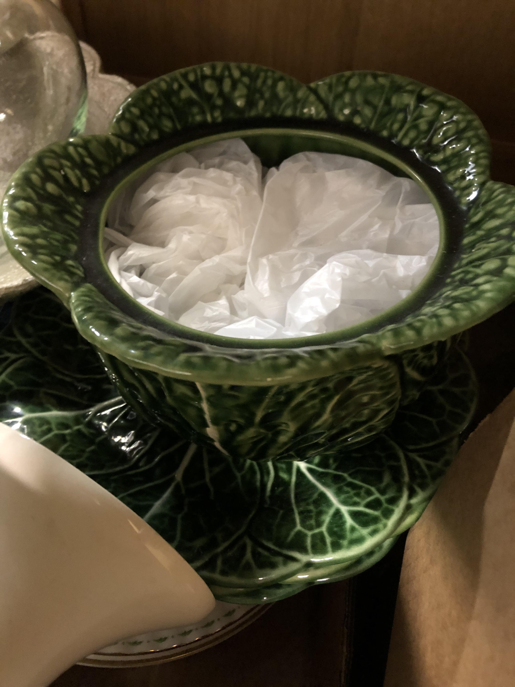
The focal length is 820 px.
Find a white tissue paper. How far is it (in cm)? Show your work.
Location: (270, 240)
Opposite edges: (108, 240), (437, 240)
Apparent size = 437 - 108 = 329 px
Actual size: about 18.2 cm
Depth = focal length * actual size / apparent size = 820 * 18.2 / 329 = 45.4 cm
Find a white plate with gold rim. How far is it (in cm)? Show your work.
Location: (178, 638)
Opposite edges: (79, 664), (270, 605)
Apparent size = sqrt((270 - 79)^2 + (664 - 605)^2) = 200 px
Actual size: about 11.4 cm
Depth = focal length * actual size / apparent size = 820 * 11.4 / 200 = 46.7 cm
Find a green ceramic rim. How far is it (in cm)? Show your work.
Location: (297, 339)
Opposite edges: (99, 251), (445, 246)
Apparent size = sqrt((445 - 99)^2 + (251 - 246)^2) = 346 px
Actual size: about 15.4 cm
Depth = focal length * actual size / apparent size = 820 * 15.4 / 346 = 36.5 cm
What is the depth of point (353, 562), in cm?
40.1
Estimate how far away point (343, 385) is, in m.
0.364
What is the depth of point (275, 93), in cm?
48.0
